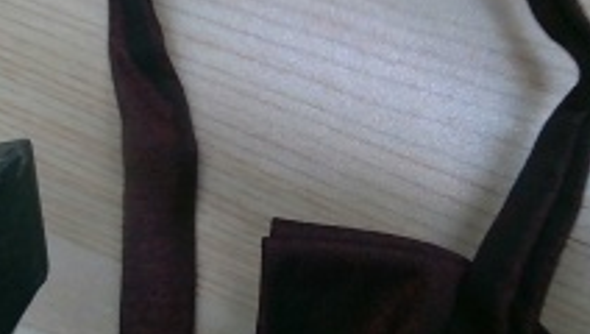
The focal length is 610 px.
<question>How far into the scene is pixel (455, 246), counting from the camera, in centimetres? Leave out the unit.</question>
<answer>11.5</answer>
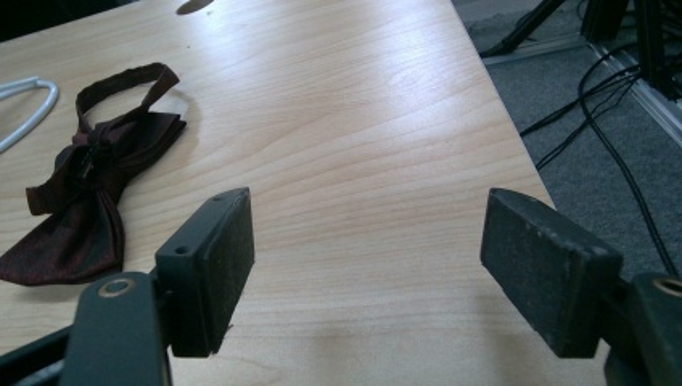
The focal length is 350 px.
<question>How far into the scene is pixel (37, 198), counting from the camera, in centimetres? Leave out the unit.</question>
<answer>16.4</answer>
